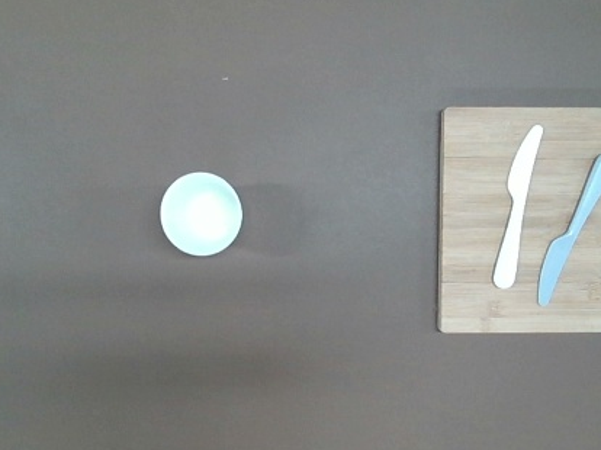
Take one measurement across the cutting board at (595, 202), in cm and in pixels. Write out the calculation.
True span ≈ 23.6 cm
Edges: (595, 109), (595, 331)
Apparent span = 331 − 109 = 222 px
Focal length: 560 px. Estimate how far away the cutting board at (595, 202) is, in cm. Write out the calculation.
Depth = focal length × true span ÷ apparent span = 560 × 23.6 ÷ 222 = 59.5 cm
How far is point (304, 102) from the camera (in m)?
0.588
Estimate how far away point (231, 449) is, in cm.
62.1
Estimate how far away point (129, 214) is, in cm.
59.7
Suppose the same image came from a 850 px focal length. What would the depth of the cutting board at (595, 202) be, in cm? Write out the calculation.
Depth = focal length × true span ÷ apparent span = 850 × 23.6 ÷ 222 = 90.4 cm
